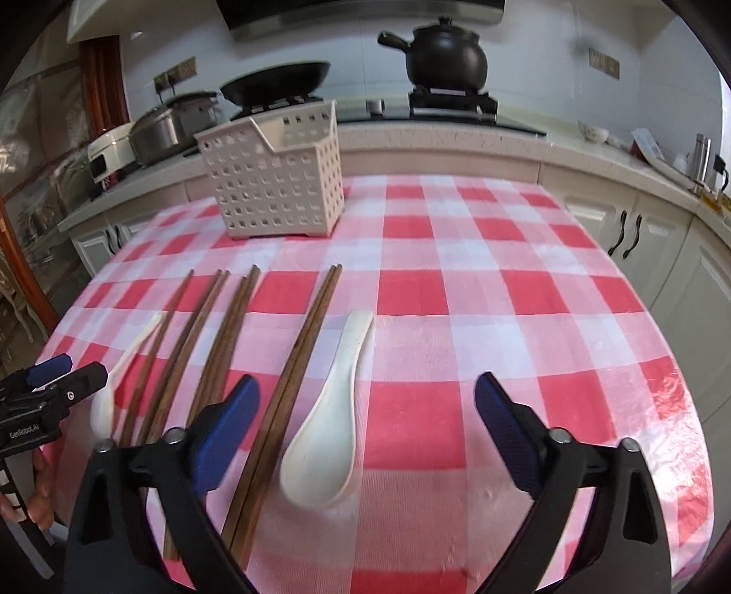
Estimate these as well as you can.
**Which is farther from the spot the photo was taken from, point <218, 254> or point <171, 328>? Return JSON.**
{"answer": "point <218, 254>"}

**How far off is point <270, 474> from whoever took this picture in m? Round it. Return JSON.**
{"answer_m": 0.13}

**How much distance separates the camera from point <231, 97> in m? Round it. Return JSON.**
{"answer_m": 0.53}

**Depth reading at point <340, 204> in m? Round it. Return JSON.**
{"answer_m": 0.34}

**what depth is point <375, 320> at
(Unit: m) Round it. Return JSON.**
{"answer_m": 0.21}

